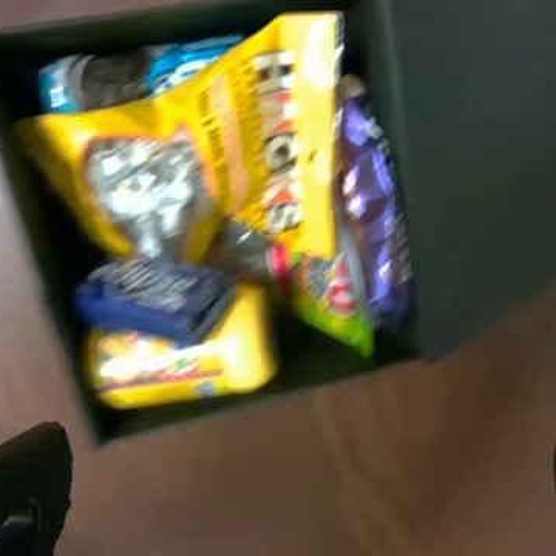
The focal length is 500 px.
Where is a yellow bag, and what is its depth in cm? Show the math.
Pixel: (243, 118)
Endpoints: (25, 145), (336, 134)
Size in the image = √((336 - 25)² + (145 - 134)²) = 311 px
Physical size ≈ 15.0 cm
Distance from the camera = focal length × physical size / size in the image = 500 × 15.0 / 311 = 24.1 cm
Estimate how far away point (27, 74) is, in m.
0.24
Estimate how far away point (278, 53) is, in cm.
22.6
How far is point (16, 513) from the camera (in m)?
0.08
